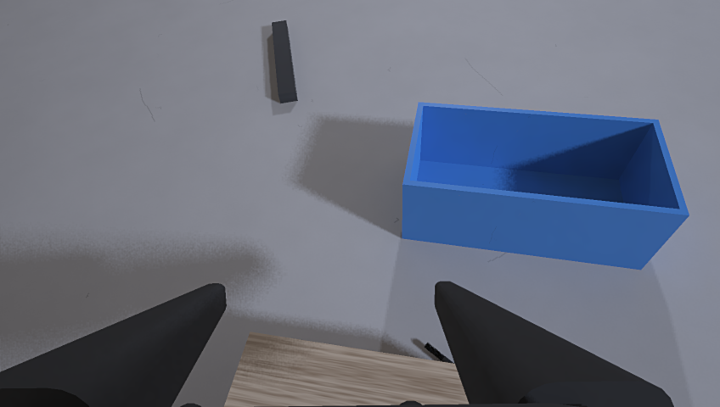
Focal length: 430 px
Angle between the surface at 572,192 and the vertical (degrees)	90
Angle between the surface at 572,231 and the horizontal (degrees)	90
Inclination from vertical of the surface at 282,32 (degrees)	90
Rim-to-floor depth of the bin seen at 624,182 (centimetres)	4
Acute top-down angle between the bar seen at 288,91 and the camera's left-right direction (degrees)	80
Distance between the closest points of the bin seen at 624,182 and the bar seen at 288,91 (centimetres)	10
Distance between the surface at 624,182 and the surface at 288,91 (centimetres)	21
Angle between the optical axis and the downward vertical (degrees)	39
